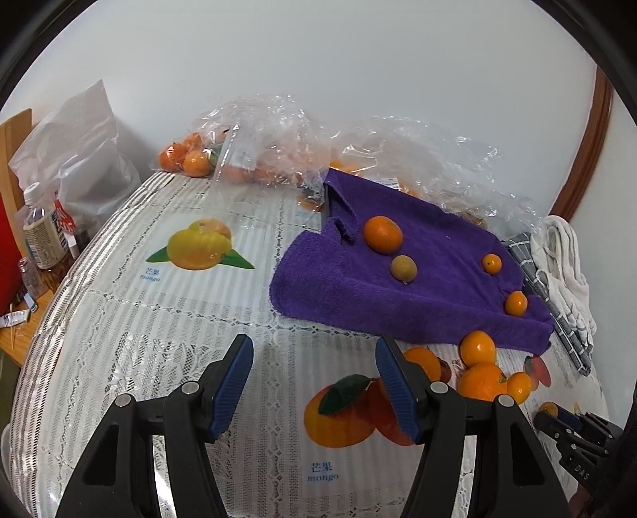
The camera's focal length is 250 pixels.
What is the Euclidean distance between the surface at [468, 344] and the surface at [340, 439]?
They're about 129mm apart.
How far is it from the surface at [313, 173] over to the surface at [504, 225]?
The distance is about 416mm.
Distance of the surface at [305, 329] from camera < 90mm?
no
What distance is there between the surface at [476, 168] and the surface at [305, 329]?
~407mm
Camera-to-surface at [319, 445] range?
It's about 109mm away.
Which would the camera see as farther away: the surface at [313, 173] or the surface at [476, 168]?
The surface at [476, 168], it's more distant.
